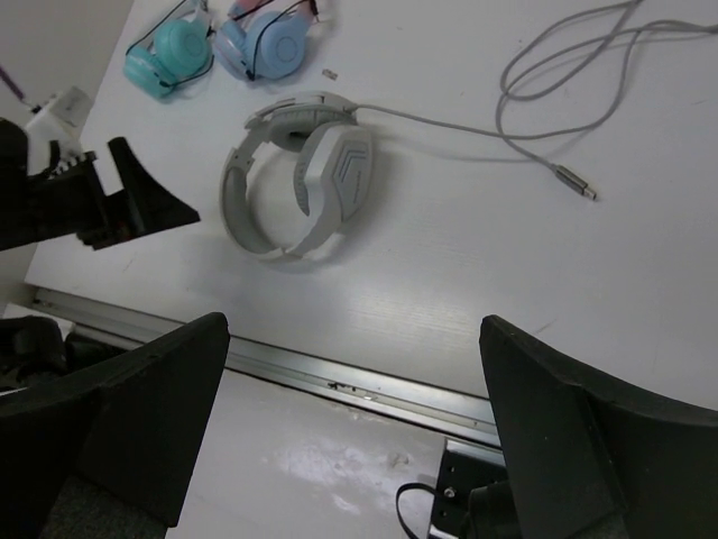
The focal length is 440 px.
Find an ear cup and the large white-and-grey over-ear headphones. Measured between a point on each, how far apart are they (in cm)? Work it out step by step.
Ear cup: at (181, 42), depth ≈ 69.4 cm
Large white-and-grey over-ear headphones: at (312, 124), depth ≈ 50.1 cm
Difference in the image plane ≈ 30.5 cm
Depth difference = 69.4 − 50.1 = 19.3 cm
Straight-line distance = √(difference in the image plane² + depth difference²) = √(30.5² + 19.3²) = 36.1 cm
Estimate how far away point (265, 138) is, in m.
0.590
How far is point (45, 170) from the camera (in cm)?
40.6
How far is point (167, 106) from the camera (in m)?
0.760
